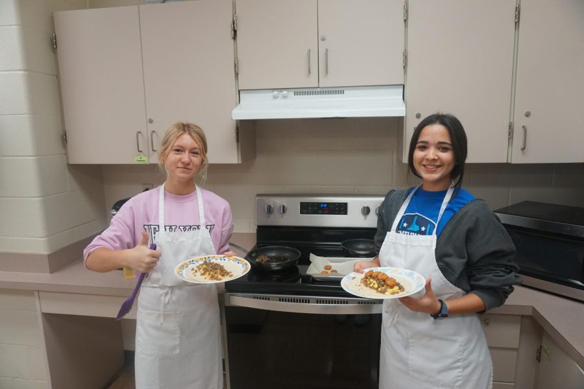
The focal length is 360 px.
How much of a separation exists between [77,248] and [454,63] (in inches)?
83.9

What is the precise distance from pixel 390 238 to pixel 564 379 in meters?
0.80

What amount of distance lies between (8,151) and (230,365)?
4.80 ft

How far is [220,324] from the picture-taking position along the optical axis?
5.18ft

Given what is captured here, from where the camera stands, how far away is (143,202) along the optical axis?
1337 mm

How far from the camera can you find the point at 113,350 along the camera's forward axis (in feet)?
7.75

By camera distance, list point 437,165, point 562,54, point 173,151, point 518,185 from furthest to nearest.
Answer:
point 518,185 > point 562,54 > point 173,151 > point 437,165

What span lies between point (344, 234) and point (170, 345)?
40.8 inches

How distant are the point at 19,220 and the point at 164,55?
1.08 meters

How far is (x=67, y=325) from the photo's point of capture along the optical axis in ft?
6.27

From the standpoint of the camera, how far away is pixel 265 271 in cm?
157

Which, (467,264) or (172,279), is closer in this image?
(467,264)

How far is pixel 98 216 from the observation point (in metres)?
2.23

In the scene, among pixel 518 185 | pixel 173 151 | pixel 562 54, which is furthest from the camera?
pixel 518 185

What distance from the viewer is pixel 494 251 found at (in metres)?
1.07

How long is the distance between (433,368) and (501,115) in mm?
1136

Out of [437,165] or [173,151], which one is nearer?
[437,165]

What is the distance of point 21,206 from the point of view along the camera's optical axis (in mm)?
1775

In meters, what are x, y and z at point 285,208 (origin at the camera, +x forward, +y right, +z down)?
(2.03, -0.04, 0.08)

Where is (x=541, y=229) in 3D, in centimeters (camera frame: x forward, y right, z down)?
(146, 101, 14)

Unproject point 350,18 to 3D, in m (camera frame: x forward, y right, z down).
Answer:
(1.66, 0.27, -0.81)

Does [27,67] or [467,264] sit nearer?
[467,264]

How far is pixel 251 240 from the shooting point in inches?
84.6
